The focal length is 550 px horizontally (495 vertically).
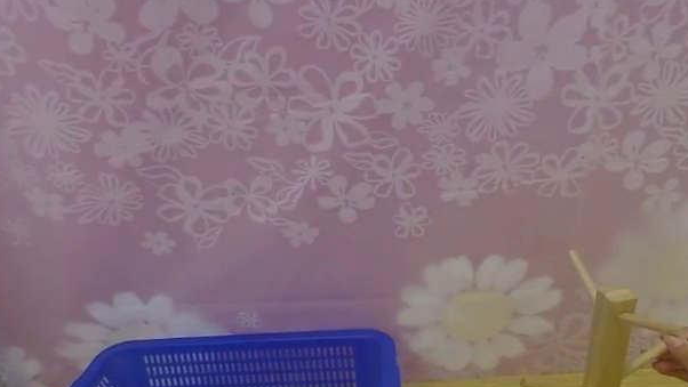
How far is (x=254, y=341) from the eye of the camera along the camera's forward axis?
62.3 centimetres

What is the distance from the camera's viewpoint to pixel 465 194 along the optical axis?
533mm

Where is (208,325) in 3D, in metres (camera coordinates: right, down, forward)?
(-0.158, 0.172, 0.637)

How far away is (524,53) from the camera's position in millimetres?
473

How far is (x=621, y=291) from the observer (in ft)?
1.302

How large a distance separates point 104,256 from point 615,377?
501mm

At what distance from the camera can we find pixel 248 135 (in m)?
0.512

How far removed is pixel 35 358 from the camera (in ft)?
2.199

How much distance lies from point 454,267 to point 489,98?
0.201 m

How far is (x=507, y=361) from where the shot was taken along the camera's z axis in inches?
25.37

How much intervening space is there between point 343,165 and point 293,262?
0.135 meters

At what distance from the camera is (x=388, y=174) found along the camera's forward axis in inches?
20.57

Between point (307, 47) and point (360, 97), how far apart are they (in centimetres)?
6.4

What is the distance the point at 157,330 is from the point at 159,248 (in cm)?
13.4

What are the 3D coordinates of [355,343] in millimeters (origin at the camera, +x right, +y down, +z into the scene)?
(13, 187, 606)

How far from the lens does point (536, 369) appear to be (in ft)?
2.103

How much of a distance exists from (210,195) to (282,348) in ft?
0.716

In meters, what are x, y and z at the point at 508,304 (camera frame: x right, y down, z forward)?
(0.184, 0.138, 0.602)
